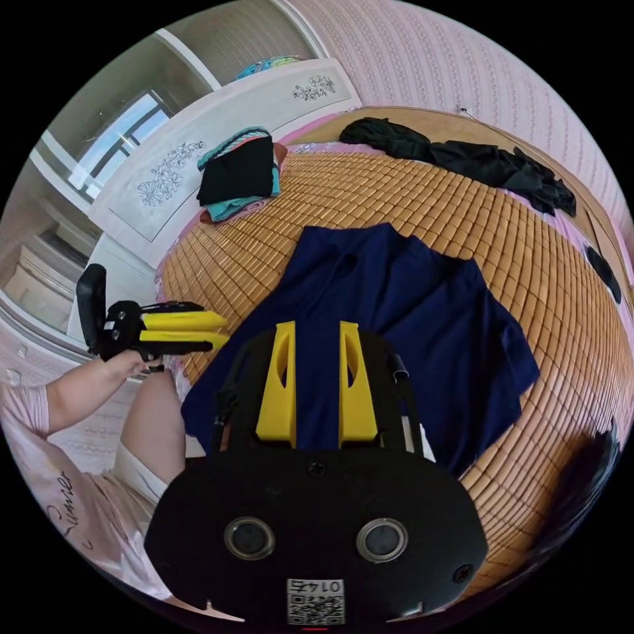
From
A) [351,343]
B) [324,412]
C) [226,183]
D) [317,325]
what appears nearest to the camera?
[351,343]

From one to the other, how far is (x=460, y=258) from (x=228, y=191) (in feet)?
1.854

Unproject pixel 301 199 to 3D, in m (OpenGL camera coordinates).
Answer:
(-0.037, 0.324, -0.421)

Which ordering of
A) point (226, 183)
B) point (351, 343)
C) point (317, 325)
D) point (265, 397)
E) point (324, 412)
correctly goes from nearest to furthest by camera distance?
point (265, 397) → point (351, 343) → point (324, 412) → point (317, 325) → point (226, 183)

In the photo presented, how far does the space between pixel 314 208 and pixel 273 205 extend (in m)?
0.147

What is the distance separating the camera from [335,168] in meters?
0.440

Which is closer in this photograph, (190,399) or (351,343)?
(351,343)

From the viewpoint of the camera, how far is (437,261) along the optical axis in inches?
9.57

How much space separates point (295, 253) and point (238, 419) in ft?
1.036

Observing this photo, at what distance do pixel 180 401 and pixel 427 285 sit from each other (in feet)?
1.795

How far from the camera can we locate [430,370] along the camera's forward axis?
20.3 centimetres

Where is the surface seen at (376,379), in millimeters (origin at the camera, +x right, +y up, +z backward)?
(27, -24, -77)

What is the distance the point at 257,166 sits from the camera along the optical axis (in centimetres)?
39.1

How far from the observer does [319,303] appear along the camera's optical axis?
28.9 centimetres

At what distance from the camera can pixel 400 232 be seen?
0.286 metres

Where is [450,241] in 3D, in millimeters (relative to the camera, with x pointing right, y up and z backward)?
(228, 139, -248)

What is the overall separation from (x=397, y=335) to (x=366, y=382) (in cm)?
18.1

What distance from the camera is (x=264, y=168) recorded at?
0.395m

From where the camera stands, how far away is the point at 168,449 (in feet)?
0.990

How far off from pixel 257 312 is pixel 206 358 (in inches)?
5.89

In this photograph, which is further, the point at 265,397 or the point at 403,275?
the point at 403,275

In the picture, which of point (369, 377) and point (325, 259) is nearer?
point (369, 377)

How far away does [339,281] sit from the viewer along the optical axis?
29.0 centimetres
